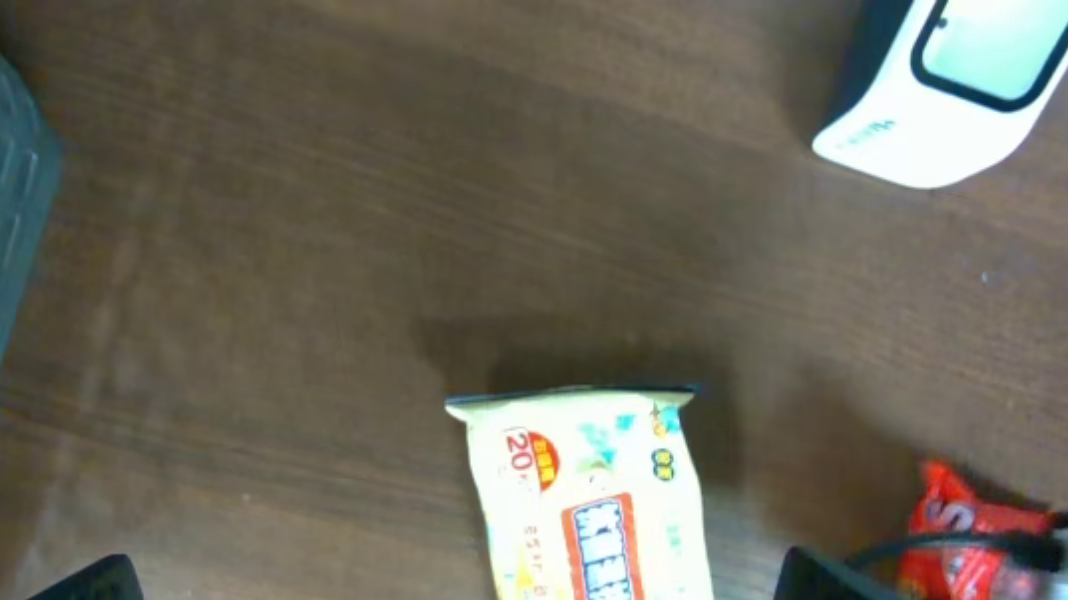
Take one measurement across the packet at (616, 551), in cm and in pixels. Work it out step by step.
Actual size ≈ 11.4 cm
Opposite edges: (492, 566), (702, 541)
Apparent size = sqrt((702 - 492)^2 + (566 - 541)^2) = 211 px
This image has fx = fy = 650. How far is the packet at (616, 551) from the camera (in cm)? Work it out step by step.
Depth = focal length * actual size / apparent size = 650 * 11.4 / 211 = 35.1 cm
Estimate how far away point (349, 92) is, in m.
0.367
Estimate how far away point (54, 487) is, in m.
0.357
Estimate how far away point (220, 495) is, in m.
0.366
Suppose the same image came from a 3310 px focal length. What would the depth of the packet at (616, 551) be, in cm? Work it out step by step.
Depth = focal length * actual size / apparent size = 3310 * 11.4 / 211 = 178.8 cm
